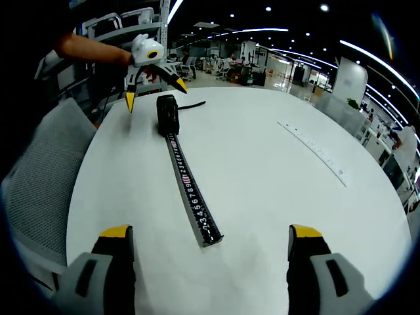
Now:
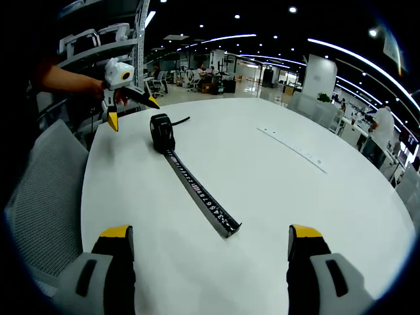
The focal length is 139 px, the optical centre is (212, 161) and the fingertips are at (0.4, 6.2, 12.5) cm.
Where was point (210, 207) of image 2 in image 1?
[195, 205]
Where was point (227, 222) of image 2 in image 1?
[209, 228]
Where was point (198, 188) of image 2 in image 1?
[189, 181]
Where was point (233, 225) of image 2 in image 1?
[215, 235]
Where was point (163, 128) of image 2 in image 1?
[166, 110]
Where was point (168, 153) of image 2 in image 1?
[169, 137]
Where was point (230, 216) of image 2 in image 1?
[214, 222]
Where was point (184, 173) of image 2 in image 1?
[179, 161]
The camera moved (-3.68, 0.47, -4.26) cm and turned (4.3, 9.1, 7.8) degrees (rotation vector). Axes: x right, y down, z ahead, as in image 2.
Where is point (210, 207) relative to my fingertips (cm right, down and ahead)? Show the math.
Same point in image 1: (195, 205)
Lens distortion: small
With the camera's turn undone = (195, 205) rotated by (-4.3, -9.1, -7.8) degrees = (179, 222)
Disparity in x = 179 − 210 = -31 px
Pixels from centre = 179 − 212 = -33 px
Depth = (focal length × move right − pixels from centre × move ahead) ÷ disparity = (139 × (-3.68) − (-33) × (-4.26)) ÷ (-31) = (-511.52 − 140.58) ÷ (-31) = -652.1 ÷ (-31) = 21.0 cm
Right of the camera ≈ -0.4 cm
Down from the camera ≈ 7.1 cm
From the fingertips = (right, down, depth) − fingertips = (-0.4, 7.1, 21.0) − (0.4, 6.2, 12.5) = (-0.8, 0.9, 8.5) cm
Between the fingers? no
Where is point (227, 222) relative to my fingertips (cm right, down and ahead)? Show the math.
Same point in image 1: (209, 228)
Lens distortion: small
With the camera's turn undone = (209, 228) rotated by (-4.3, -9.1, -7.8) degrees = (197, 244)
Disparity in x = 197 − 227 = -30 px
Pixels from centre = 197 − 212 = -15 px
Depth = (focal length × move right − pixels from centre × move ahead) ÷ disparity = (139 × (-3.68) − (-15) × (-4.26)) ÷ (-30) = (-511.52 − 63.9) ÷ (-30) = -575.42 ÷ (-30) = 19.2 cm
Right of the camera ≈ 2.2 cm
Down from the camera ≈ 9.0 cm
From the fingertips = (right, down, depth) − fingertips = (2.2, 9.0, 19.2) − (0.4, 6.2, 12.5) = (1.8, 2.8, 6.7) cm
Between the fingers? no
